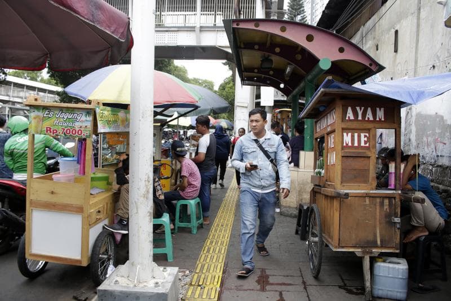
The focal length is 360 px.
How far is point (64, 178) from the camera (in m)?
4.125
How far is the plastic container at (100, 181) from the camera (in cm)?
433.6
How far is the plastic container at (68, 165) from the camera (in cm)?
429.3
